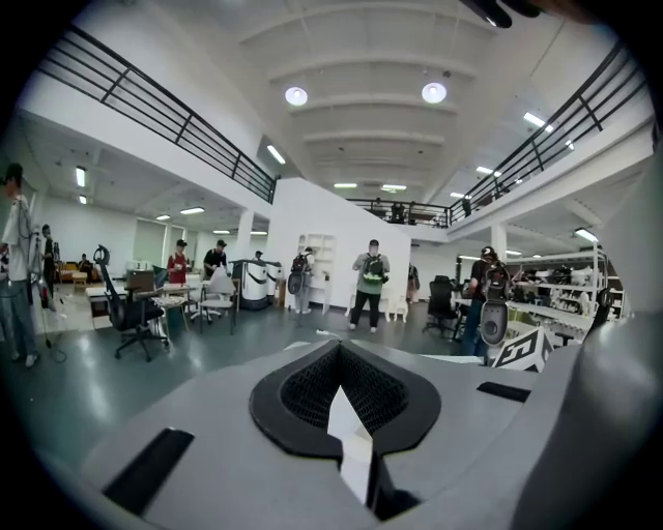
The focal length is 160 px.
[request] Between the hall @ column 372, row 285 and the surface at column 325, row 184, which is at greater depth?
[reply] The surface at column 325, row 184.
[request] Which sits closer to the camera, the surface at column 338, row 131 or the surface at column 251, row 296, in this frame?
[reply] Pretty sure it's the surface at column 251, row 296.
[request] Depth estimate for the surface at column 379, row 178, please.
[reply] Roughly 6.88 metres.
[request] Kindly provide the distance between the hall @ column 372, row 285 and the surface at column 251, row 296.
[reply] The distance is about 2.33 metres.
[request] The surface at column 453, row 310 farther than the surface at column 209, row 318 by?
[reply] Something like 0.61 metres.
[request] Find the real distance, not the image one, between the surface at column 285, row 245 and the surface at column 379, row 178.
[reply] That's roughly 5.84 metres.
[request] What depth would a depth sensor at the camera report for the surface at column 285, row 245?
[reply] About 3.93 metres from the camera.
